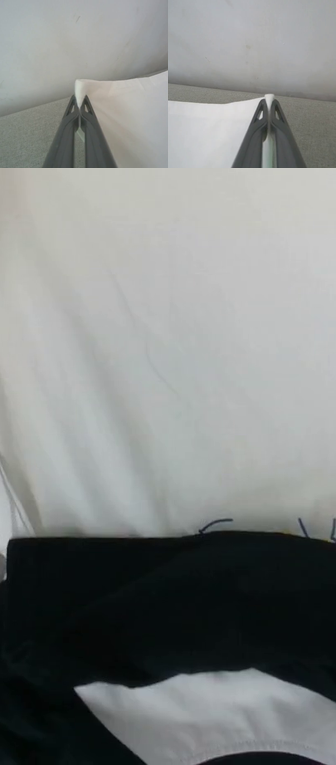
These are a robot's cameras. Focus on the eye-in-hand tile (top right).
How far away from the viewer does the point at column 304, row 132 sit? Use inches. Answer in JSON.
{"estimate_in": 7.7}
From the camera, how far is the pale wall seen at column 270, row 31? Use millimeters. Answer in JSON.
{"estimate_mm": 204}
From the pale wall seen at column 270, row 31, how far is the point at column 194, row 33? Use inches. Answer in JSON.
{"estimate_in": 6.0}
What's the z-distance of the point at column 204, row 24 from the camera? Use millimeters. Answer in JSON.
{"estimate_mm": 235}
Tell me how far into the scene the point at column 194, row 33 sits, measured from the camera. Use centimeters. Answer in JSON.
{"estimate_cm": 26.3}
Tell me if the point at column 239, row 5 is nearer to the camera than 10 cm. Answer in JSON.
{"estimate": false}
